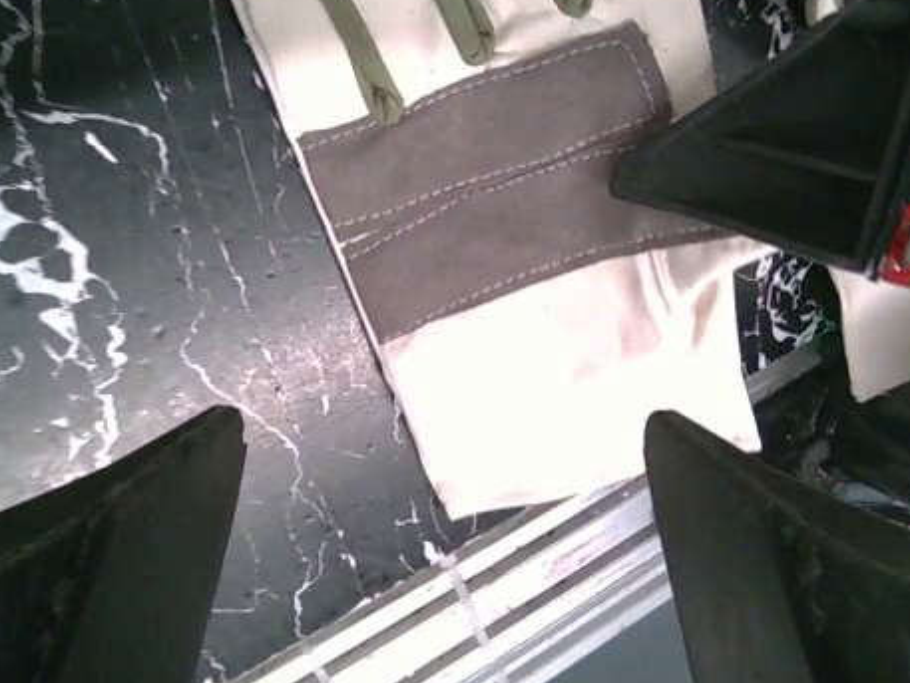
Estimate the left/right move needed to align the gripper with the glove @ (464,56).

Right by 0.5 cm.

Is the glove @ (464,56) beyond where the jaws end up after a 8.5 cm advance along their pointing direction?

Yes.

